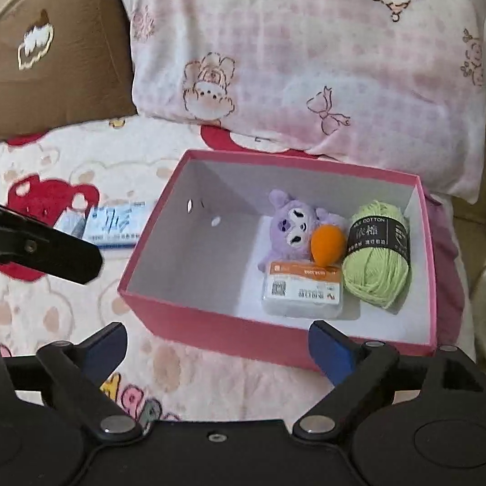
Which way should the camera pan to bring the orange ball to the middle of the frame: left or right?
Right

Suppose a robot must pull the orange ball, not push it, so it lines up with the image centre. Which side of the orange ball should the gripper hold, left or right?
Left

